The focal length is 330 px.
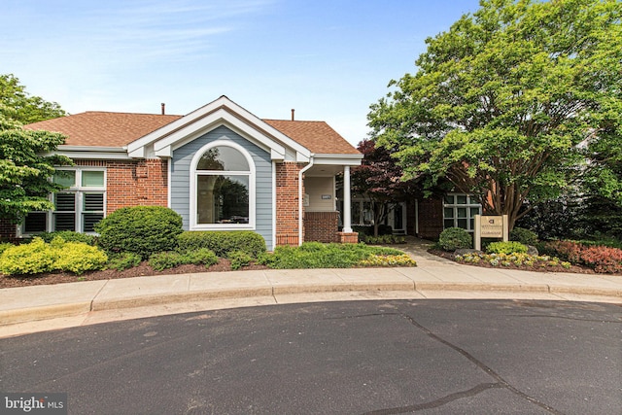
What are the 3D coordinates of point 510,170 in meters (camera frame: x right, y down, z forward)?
(6.44, -1.19, 10.78)

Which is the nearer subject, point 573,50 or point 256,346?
point 256,346

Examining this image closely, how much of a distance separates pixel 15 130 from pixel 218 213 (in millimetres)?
5032

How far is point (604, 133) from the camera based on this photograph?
9.65 m

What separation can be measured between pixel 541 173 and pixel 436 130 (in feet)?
11.6

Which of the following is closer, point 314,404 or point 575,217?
point 314,404

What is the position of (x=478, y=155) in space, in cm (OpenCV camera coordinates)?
(491, -151, 980)

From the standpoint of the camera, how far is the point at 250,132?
33.0ft

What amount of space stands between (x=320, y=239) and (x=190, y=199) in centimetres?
599

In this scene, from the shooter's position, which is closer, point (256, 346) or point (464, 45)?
point (256, 346)

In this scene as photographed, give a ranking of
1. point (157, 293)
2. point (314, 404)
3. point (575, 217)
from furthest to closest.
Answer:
point (575, 217) > point (157, 293) > point (314, 404)

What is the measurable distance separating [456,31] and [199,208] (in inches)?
401

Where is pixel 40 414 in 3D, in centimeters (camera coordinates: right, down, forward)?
(-218, 167, 270)

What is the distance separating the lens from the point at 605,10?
376 inches

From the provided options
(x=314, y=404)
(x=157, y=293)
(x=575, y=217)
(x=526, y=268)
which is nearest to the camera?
(x=314, y=404)

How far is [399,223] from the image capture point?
19.6m

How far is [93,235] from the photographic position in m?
9.55

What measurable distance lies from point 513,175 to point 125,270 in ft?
37.4

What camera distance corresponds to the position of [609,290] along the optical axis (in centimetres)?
712

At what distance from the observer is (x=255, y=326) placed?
471 cm

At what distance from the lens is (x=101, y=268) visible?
24.3ft

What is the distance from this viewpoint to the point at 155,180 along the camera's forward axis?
9742 millimetres

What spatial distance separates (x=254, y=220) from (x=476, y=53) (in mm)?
8919
